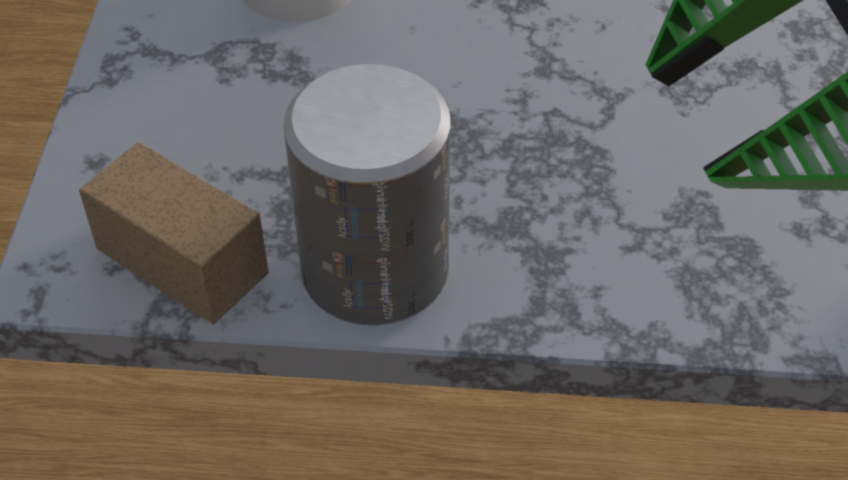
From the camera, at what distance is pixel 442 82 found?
76.6cm

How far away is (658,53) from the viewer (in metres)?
0.371

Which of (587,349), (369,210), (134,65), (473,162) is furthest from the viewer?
(134,65)

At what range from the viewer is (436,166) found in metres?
0.589

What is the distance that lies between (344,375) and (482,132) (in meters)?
0.164

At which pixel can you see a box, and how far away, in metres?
(176, 231), 0.634 metres

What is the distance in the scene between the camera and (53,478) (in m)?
1.642

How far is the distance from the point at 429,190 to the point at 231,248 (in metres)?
0.105

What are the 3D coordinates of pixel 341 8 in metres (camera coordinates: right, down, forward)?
(-0.050, -0.139, 0.808)

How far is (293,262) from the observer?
0.681 meters

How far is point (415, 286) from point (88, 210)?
0.548ft

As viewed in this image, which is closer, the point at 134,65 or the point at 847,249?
the point at 847,249

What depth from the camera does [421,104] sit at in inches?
23.51

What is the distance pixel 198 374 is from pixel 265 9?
1010 millimetres

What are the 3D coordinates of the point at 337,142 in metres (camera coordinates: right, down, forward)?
(-0.037, -0.042, 0.582)

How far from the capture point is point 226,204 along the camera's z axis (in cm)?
64.5

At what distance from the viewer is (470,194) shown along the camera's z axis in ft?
2.331

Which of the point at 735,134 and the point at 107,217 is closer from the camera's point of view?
the point at 107,217
